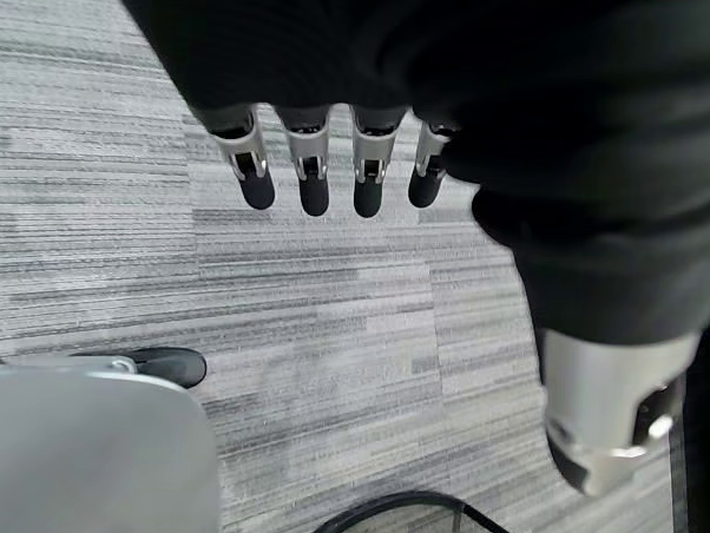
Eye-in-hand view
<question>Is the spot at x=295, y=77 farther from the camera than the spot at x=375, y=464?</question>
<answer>no</answer>
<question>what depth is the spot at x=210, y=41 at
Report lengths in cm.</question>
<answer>6.2 cm</answer>
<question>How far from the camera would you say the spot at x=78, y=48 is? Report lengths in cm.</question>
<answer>63.3 cm</answer>
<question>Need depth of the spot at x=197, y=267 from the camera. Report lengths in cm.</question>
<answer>65.1 cm</answer>
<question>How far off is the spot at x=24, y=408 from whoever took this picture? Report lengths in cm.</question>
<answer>21.5 cm</answer>
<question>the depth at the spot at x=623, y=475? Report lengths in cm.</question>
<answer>7.1 cm</answer>
